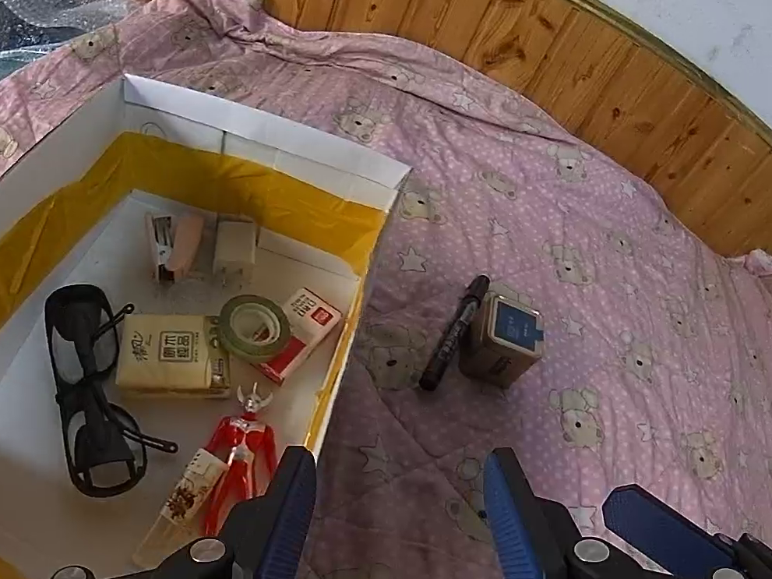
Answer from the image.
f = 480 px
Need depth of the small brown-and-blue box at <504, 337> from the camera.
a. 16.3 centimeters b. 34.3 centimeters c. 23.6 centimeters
b
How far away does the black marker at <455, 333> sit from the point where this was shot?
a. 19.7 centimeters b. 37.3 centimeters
b
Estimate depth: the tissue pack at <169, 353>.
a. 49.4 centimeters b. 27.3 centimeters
b
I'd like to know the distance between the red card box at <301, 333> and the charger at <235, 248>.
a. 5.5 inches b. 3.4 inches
b
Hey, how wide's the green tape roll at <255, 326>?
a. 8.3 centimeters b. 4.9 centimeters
b
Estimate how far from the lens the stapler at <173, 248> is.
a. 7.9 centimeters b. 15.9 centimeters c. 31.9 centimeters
c
